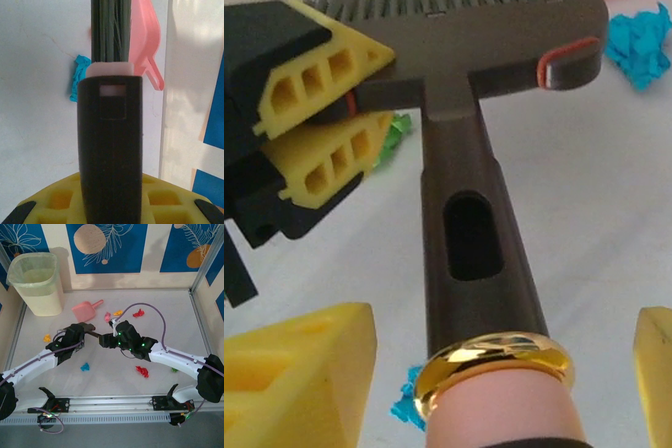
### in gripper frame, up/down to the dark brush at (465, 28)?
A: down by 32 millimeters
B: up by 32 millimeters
B

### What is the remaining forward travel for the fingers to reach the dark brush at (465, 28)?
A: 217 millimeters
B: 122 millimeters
B

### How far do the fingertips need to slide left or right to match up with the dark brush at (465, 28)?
left by 16 millimeters

